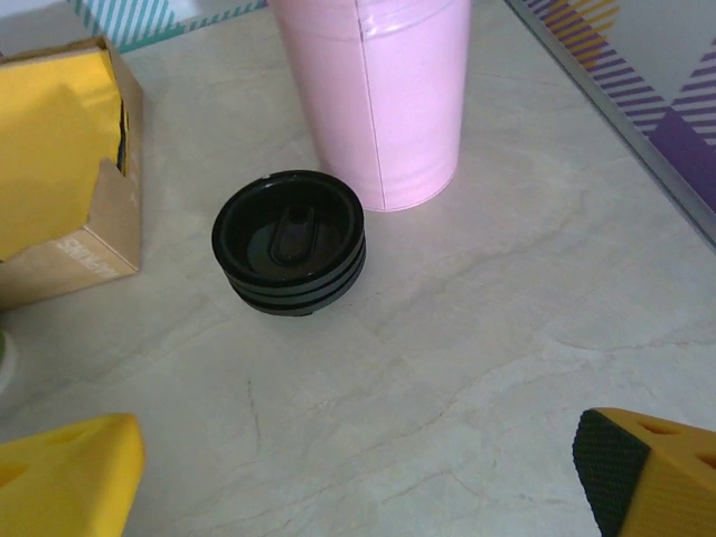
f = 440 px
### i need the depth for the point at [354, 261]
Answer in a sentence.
The distance from the camera to the point at [354, 261] comes out to 0.253 m.

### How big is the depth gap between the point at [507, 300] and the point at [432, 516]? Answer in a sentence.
The camera's distance to the point at [507, 300] is greater than its distance to the point at [432, 516] by 0.047 m.

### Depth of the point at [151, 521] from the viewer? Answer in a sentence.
The distance between the lens and the point at [151, 521] is 0.237 m.

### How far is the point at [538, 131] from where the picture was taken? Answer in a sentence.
The depth at the point at [538, 131] is 0.325 m.

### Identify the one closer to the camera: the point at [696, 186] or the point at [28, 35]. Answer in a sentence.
From the camera's viewpoint, the closer of the point at [696, 186] and the point at [28, 35] is the point at [696, 186].

